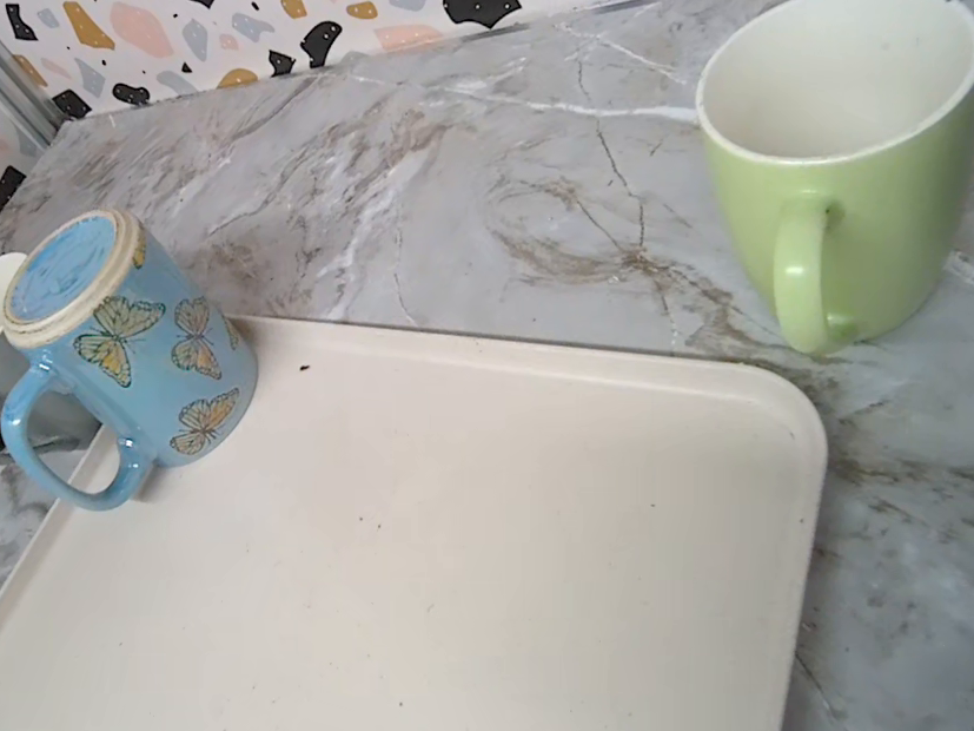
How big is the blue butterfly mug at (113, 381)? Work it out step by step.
Real size ≈ 12.6 cm
Endpoints: (16, 274), (187, 463)
Size in the image = √((187 − 16)² + (463 − 274)²) = 255 px
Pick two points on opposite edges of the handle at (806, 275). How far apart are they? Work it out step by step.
Real size ≈ 4.6 cm
Endpoints: (795, 198), (819, 354)
Size in the image = √((819 − 795)² + (354 − 198)²) = 158 px
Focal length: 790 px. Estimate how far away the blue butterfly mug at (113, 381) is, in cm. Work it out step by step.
Depth = focal length × real size ÷ size in the image = 790 × 12.6 ÷ 255 = 39.0 cm
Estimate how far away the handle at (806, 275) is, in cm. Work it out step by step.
Depth = focal length × real size ÷ size in the image = 790 × 4.6 ÷ 158 = 23.0 cm
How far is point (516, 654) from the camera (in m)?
0.299
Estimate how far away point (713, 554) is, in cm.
28.6
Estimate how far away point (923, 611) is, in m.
0.250
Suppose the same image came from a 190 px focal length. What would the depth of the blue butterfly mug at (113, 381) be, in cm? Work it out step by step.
Depth = focal length × real size ÷ size in the image = 190 × 12.6 ÷ 255 = 9.4 cm
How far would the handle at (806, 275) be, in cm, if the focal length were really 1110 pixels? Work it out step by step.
Depth = focal length × real size ÷ size in the image = 1110 × 4.6 ÷ 158 = 32.3 cm
